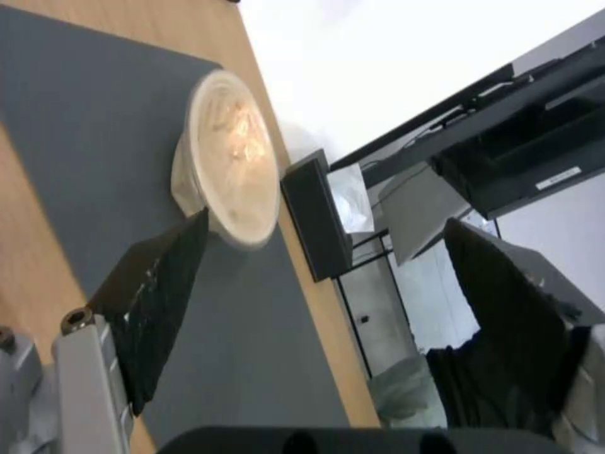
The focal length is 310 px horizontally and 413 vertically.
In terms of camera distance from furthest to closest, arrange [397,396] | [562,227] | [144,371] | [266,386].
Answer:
[562,227] > [397,396] > [266,386] > [144,371]

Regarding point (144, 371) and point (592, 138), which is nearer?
point (144, 371)

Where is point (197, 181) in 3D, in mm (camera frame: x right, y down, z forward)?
(-88, -30, 260)

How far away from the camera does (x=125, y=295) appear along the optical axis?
0.254ft

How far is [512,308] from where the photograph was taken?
0.293 ft

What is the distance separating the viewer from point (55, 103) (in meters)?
0.229

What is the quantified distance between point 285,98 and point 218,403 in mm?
584

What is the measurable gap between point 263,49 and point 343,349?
22.67 inches

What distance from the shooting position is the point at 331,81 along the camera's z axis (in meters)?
0.723

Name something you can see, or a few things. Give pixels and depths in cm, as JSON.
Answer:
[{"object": "beige domed pulp bowl", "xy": [230, 157], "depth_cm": 40.4}]

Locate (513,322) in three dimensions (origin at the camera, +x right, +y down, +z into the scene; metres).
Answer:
(0.064, 0.021, 0.090)

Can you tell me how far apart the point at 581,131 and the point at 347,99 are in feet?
1.786

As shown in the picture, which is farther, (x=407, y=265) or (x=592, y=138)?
(x=407, y=265)

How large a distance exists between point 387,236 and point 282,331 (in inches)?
93.89

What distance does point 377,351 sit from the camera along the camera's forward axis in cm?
308.8

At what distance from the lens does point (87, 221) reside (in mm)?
227

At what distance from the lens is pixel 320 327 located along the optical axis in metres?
0.628

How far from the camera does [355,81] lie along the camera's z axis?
2.343 feet
